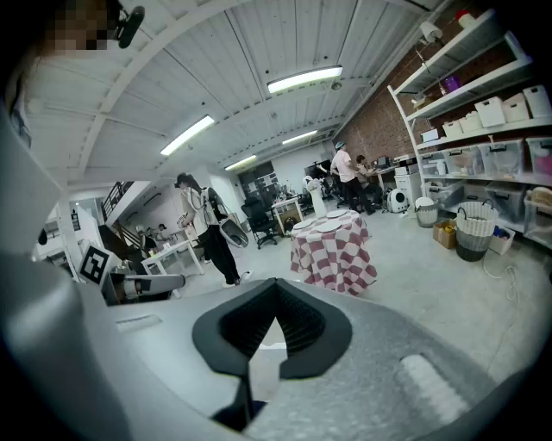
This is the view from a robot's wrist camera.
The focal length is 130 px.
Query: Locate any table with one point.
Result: (332, 251)
